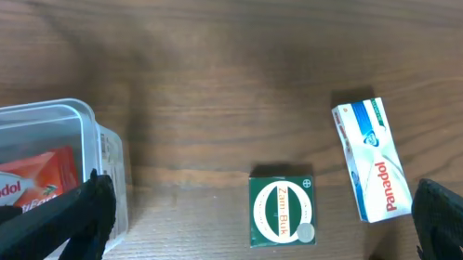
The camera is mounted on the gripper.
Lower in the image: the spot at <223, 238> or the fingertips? the spot at <223, 238>
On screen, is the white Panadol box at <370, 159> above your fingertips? yes
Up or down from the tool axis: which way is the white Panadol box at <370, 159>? down
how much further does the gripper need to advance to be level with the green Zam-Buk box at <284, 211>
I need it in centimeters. 14.1
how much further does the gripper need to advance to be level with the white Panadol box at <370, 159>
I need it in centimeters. 17.6
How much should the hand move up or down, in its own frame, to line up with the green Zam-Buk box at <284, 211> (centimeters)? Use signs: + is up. -15.1
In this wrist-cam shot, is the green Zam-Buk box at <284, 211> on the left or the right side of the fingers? right
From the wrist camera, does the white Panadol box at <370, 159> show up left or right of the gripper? right
